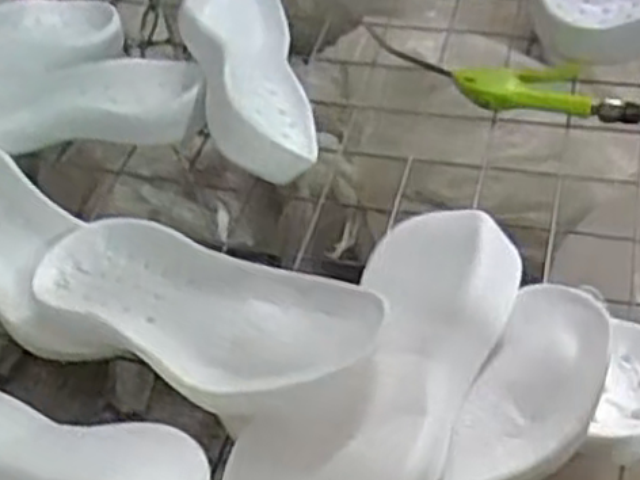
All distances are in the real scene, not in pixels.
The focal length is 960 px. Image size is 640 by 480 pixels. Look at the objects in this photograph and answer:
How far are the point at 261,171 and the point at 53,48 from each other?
28.0cm

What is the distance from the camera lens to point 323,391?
1.833 feet

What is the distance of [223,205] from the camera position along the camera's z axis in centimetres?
155.2

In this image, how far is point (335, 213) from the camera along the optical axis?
1375 millimetres

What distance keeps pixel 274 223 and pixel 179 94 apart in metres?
0.69

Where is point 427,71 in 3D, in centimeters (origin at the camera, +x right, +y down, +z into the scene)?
(10.3, -16.2, 91.9)

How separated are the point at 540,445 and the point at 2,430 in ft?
1.09

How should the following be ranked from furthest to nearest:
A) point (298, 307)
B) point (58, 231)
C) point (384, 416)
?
point (58, 231)
point (298, 307)
point (384, 416)

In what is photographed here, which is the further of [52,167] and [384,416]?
[52,167]

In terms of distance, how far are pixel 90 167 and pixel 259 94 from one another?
0.73 metres

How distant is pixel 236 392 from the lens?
1.873 ft

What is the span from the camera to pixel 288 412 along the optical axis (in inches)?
22.38

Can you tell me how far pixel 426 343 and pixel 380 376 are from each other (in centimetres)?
3.8

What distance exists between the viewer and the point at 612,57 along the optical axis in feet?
2.91

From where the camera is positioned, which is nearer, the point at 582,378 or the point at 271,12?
the point at 582,378

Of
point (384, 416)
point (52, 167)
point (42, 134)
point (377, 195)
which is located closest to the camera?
point (384, 416)

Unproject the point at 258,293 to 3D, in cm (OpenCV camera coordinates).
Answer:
(-4.2, 3.6, 65.1)

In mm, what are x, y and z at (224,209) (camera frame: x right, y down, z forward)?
(-156, -50, 1555)

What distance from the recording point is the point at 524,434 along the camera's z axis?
57.4cm

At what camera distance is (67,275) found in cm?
72.8

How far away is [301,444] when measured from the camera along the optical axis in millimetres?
568

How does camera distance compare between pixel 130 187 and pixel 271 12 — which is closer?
pixel 271 12

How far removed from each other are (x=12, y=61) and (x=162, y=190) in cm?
63.7
